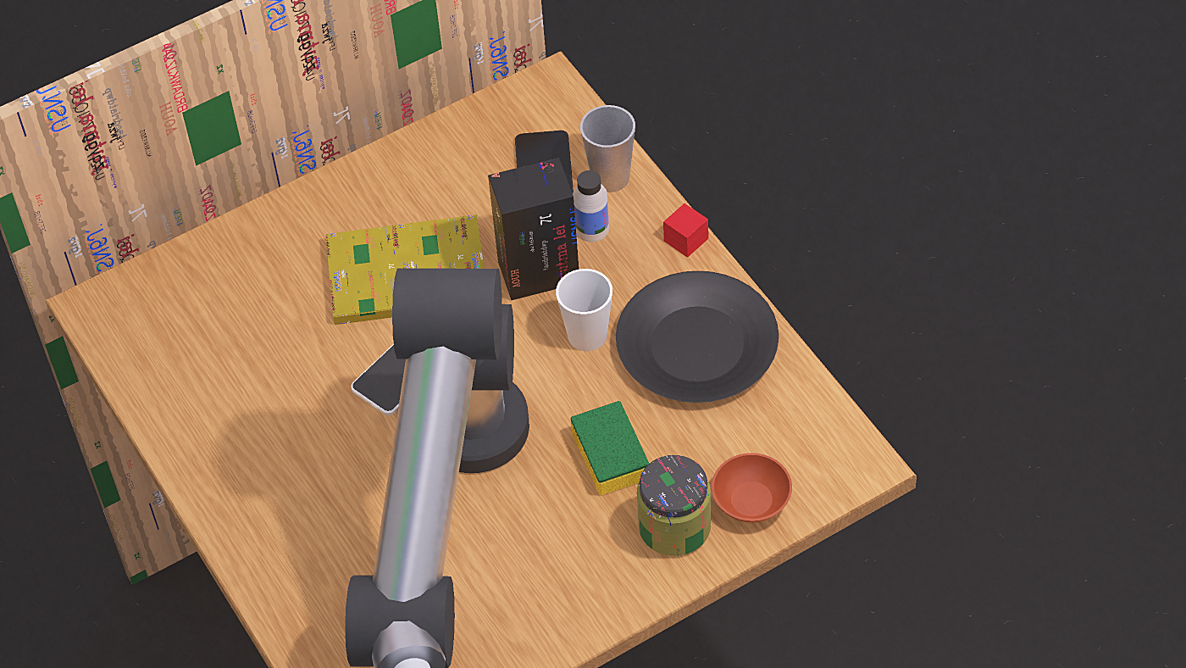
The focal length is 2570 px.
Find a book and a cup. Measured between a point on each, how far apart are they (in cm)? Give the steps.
Book: at (388, 250), depth ~ 327.2 cm
Cup: at (609, 144), depth ~ 333.5 cm
Offset in the image plane ~ 31.5 cm
Depth offset = 333.5 - 327.2 = 6.3 cm
Total distance = sqrt(offset in the image plane**2 + depth offset**2) = sqrt(31.5**2 + 6.3**2) = 32.1 cm
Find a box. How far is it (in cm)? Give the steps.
Location: (534, 227)
Edges: (494, 233), (574, 224)
Span in pixels = sqrt((574 - 494)**2 + (233 - 224)**2) = 81 px
Physical span ~ 9.9 cm
Depth = focal length * physical span / span in pixels = 2570 * 9.9 / 81 = 314.1 cm
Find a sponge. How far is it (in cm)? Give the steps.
Location: (609, 447)
Edges: (593, 409), (627, 486)
Span in pixels = sqrt((627 - 593)**2 + (486 - 409)**2) = 84 px
Physical span ~ 10.5 cm
Depth = focal length * physical span / span in pixels = 2570 * 10.5 / 84 = 321.2 cm
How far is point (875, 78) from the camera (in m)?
4.488
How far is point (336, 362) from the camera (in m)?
3.193
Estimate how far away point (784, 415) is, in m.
3.117
